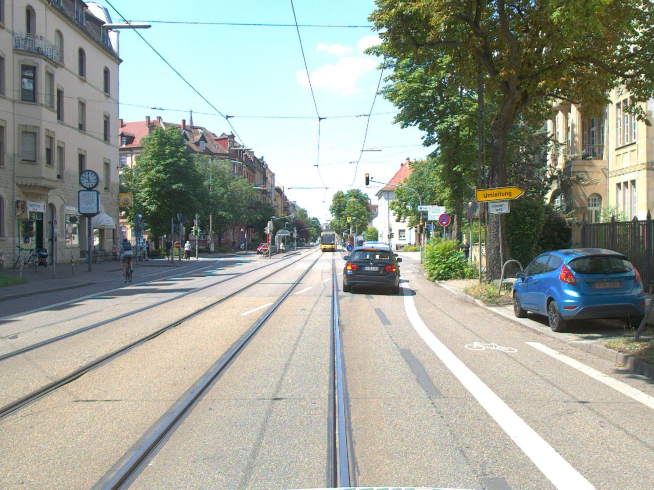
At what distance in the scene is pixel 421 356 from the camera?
899 cm

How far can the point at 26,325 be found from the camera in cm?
1315

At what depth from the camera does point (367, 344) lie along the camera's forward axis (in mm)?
10052

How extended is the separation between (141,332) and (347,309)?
5.26 meters

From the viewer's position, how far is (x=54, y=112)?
1521 inches

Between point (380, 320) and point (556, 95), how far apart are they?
11032 millimetres

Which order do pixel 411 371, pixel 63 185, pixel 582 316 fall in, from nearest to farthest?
1. pixel 411 371
2. pixel 582 316
3. pixel 63 185

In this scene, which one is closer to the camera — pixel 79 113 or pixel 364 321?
pixel 364 321

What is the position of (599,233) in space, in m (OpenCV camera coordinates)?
(9.35, -0.37, 22.43)

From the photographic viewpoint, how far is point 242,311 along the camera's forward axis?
15060 mm

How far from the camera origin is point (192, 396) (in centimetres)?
673

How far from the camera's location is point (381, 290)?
2144 centimetres

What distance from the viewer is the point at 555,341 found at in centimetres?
1099

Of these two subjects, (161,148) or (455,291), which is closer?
(455,291)

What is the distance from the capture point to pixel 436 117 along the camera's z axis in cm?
2845

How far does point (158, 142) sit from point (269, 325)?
61.7m

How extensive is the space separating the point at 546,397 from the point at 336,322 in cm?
671

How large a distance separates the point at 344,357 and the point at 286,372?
125 centimetres

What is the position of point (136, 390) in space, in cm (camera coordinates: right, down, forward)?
(-198, 144, 702)

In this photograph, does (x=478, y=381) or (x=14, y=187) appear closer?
(x=478, y=381)

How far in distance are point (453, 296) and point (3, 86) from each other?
27095mm

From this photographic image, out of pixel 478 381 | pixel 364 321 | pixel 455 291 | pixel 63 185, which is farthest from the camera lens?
pixel 63 185

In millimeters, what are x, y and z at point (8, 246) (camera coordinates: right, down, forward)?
(-16625, 53, 35487)
